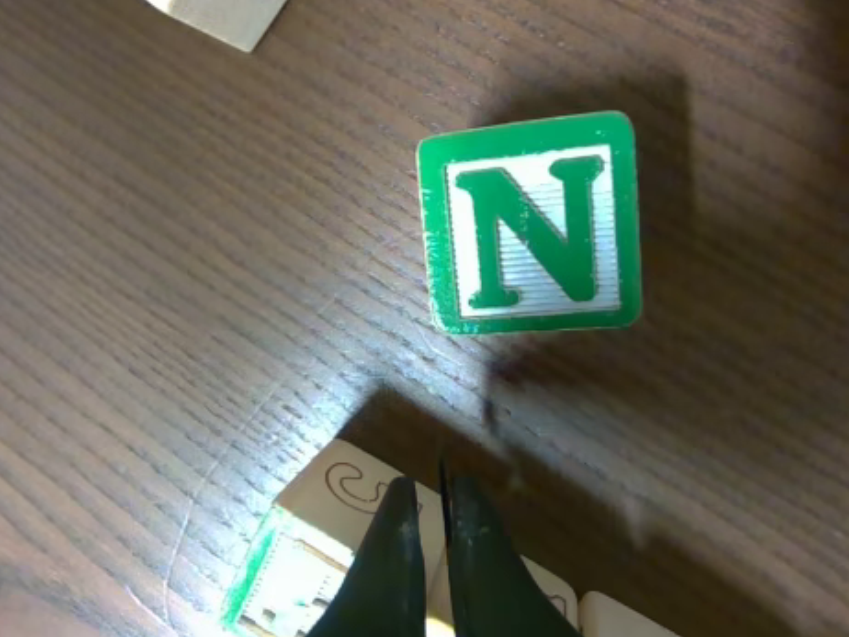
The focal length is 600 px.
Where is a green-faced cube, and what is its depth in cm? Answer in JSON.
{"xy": [526, 182], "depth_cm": 8.1}
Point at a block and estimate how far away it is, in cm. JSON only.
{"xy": [208, 8], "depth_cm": 9.7}
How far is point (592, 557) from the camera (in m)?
0.12
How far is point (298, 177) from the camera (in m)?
0.12
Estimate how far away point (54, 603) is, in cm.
15.3
